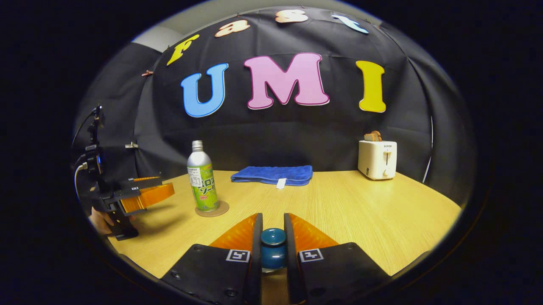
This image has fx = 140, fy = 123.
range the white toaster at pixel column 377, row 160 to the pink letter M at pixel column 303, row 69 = 21.1 inches
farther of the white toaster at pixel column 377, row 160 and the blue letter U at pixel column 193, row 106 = The blue letter U
